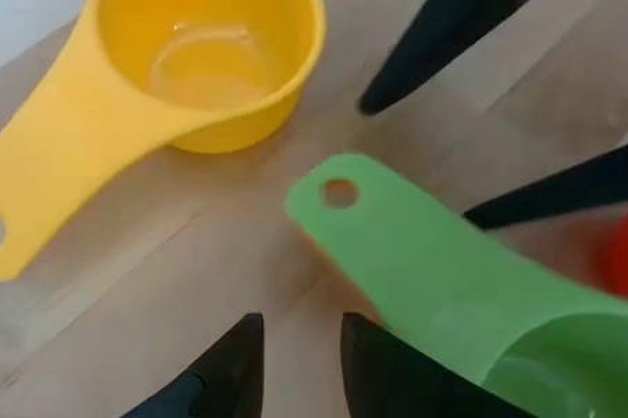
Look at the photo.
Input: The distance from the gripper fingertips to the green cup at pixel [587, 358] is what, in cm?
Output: The green cup at pixel [587, 358] is 9.0 centimetres away.
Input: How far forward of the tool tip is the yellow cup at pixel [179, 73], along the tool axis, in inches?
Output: I'd say 3.4 inches.
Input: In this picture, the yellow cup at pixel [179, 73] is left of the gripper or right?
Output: I'm going with left.
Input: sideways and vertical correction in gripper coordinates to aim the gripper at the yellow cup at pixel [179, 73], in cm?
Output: Aligning the claw with the yellow cup at pixel [179, 73] in the gripper's frame takes 4.1 centimetres left and 6.2 centimetres up.
